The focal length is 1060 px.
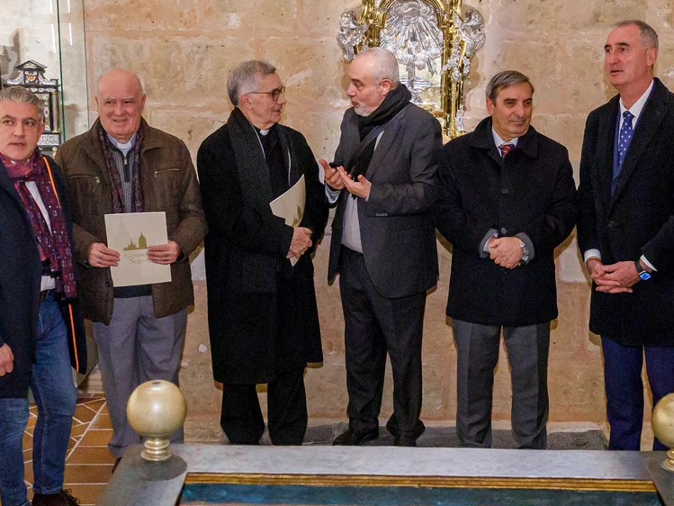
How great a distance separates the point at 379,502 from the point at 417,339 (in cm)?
314

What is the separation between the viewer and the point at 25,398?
14.5 ft

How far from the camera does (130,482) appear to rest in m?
1.95

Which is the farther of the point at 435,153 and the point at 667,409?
the point at 435,153

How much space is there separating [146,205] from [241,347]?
795 mm

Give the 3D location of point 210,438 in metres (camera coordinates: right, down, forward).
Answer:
(-0.67, 0.98, 5.77)

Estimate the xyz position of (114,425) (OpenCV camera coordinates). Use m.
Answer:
(-1.00, 0.78, 4.95)

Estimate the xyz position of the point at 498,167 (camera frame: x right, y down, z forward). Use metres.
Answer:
(0.72, -0.38, 4.66)

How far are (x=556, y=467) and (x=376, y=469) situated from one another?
0.33m

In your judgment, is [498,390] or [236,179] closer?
[236,179]

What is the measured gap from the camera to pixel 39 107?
4.35m

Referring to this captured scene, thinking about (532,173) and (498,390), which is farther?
(498,390)

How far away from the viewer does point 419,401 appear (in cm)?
518

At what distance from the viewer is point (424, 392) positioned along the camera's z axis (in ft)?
20.2

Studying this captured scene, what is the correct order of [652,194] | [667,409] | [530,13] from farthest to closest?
1. [530,13]
2. [652,194]
3. [667,409]

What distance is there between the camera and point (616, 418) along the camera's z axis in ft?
15.4

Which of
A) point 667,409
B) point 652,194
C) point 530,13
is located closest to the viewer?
point 667,409

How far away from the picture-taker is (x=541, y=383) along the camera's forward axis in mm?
4831

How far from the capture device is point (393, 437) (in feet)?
17.3

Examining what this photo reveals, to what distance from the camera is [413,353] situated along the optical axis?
5063 millimetres

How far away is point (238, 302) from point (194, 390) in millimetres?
1421

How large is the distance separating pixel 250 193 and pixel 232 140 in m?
0.25

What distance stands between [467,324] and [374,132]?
3.19 ft
